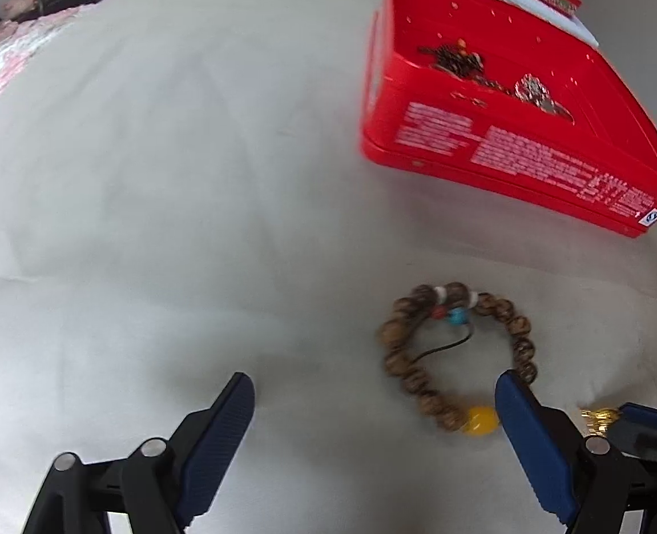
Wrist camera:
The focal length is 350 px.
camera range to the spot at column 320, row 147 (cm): 19
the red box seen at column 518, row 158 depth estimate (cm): 17
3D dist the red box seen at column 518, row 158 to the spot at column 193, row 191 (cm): 18
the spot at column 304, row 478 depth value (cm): 11
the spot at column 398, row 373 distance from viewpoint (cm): 13
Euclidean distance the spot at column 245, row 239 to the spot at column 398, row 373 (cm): 9
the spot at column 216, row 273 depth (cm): 15
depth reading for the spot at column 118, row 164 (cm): 17
